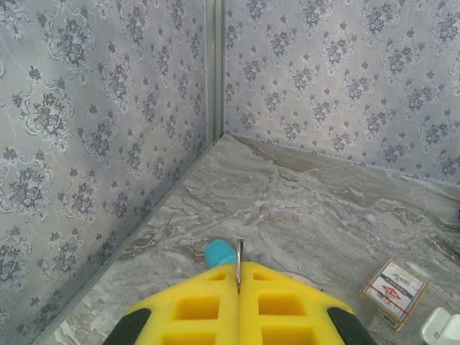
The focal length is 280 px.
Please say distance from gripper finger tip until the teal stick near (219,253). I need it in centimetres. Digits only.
31.1
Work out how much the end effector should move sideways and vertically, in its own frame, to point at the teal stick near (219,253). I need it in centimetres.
2.4 to the left; 19.9 down
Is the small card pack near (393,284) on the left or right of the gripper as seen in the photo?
right
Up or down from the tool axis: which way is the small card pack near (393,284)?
down
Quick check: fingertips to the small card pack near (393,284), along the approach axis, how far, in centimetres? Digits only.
21.8
